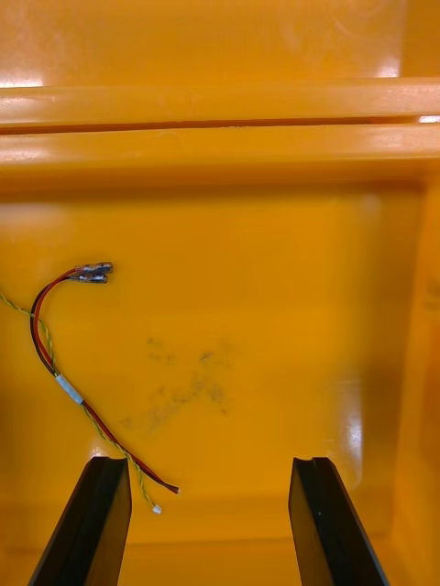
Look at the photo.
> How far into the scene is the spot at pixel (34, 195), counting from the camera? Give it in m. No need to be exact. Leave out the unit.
0.21
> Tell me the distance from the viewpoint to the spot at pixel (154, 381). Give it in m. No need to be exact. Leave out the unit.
0.24
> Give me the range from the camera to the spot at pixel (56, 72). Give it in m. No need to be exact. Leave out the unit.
0.20
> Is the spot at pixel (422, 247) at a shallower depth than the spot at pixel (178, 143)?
No.
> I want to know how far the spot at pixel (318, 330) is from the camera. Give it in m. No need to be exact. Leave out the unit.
0.24
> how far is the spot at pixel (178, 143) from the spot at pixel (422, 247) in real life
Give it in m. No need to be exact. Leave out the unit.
0.17
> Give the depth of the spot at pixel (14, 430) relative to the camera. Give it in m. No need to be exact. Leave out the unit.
0.25
